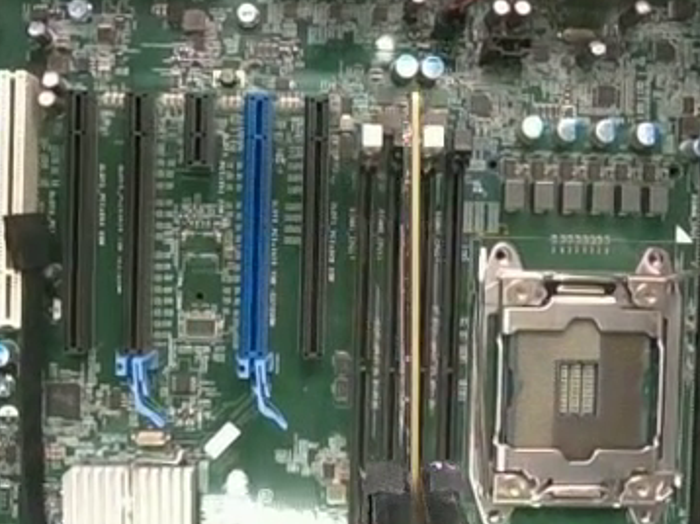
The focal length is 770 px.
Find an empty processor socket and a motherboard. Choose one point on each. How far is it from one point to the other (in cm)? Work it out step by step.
Empty processor socket: pixel (579, 388), depth ≈ 27.7 cm
Motherboard: pixel (194, 302), depth ≈ 27.3 cm
Offset in the image plane ≈ 14.1 cm
Depth offset = 27.7 - 27.3 = 0.4 cm
Straight-line distance = √(offset in the image plane² + depth offset²) = √(14.1² + 0.4²) = 14.1 cm
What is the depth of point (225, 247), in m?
0.27
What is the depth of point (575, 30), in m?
0.28
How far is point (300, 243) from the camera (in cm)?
27.4
